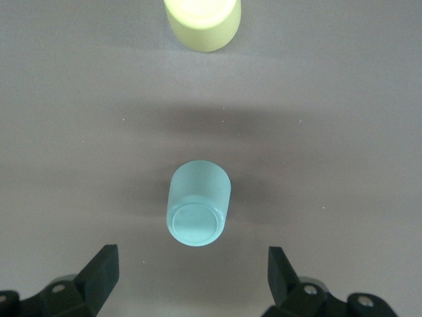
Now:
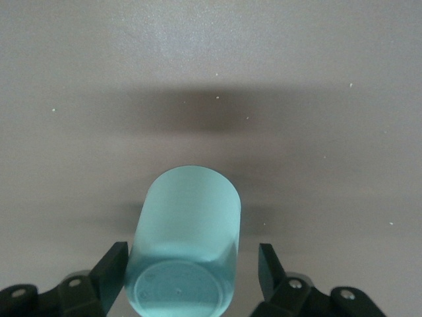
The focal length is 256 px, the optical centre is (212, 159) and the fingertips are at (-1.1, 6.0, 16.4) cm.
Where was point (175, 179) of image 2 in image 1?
[193, 166]
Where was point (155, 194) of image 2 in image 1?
[180, 173]
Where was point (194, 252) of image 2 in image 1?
[205, 200]
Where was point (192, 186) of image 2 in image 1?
[204, 171]
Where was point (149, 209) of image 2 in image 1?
[179, 181]
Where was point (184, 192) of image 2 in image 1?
[199, 174]
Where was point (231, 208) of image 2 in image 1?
[225, 186]
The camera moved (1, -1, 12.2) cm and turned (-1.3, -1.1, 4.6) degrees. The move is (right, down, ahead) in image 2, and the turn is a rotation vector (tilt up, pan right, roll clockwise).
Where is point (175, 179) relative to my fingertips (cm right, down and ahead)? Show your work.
Same point in image 1: (193, 166)
Lens distortion: small
With the camera's turn undone = (193, 166) rotated by (1.3, 1.1, -4.6) degrees = (198, 161)
Parallax in x = 198 - 175 = 23 px
Pixels from centre = 198 - 212 = -14 px
Depth = (focal length * move right - pixels from centre * move ahead) / parallax = (256 * 1 - (-14) * 12.2) / 23 = (256 - (-170.8)) / 23 = 426.8 / 23 = 18.6 cm
Right of the camera = (x - centre x) * depth / focal length = (175 - 212) * 18.6 / 256 = -2.7 cm
Down from the camera = (y - centre y) * depth / focal length = (179 - 159) * 18.6 / 256 = 1.5 cm
Offset = (right, down, depth) - fingertips = (-2.7, 1.5, 18.6) - (-1.1, 6.0, 16.4) = (-1.6, -4.5, 2.2) cm
Between the fingers? no
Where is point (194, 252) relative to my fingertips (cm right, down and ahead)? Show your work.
Same point in image 1: (205, 200)
Lens distortion: small
With the camera's turn undone = (205, 200) rotated by (1.3, 1.1, -4.6) degrees = (213, 194)
Parallax in y = 194 - 252 = -58 px
Pixels from centre = 194 - 159 = 35 px
Depth = (focal length * move down - pixels from centre * move ahead) / parallax = (256 * (-1) - 35 * 12.2) / (-58) = (-256 - 427) / (-58) = -683 / (-58) = 11.8 cm
Right of the camera = (x - centre x) * depth / focal length = (194 - 212) * 11.8 / 256 = -0.8 cm
Down from the camera = (y - centre y) * depth / focal length = (252 - 159) * 11.8 / 256 = 4.3 cm
Offset = (right, down, depth) - fingertips = (-0.8, 4.3, 11.8) - (-1.1, 6.0, 16.4) = (0.3, -1.7, -4.6) cm
Between the fingers? no
